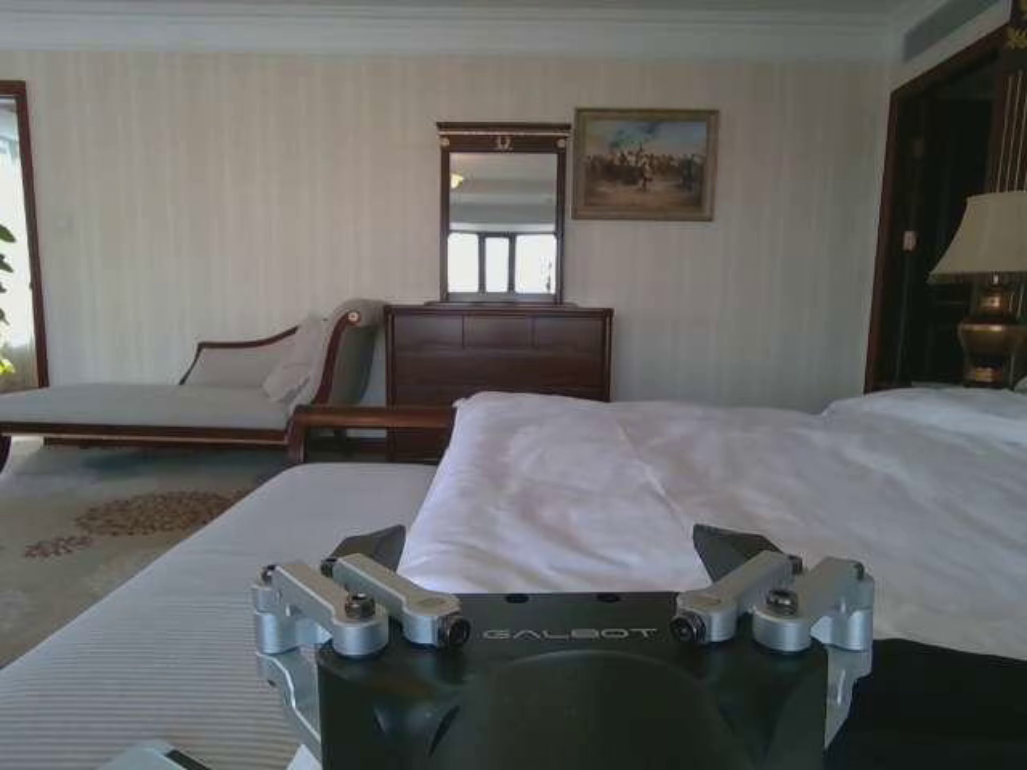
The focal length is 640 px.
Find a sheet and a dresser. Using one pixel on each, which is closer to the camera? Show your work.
Sheet: at (557, 493), depth ≈ 85.0 cm
Dresser: at (446, 352), depth ≈ 323.4 cm
Compare the depths: 85.0 < 323.4
Closer: sheet
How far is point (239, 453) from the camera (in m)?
3.620
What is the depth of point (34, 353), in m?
3.776
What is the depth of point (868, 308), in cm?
365.4
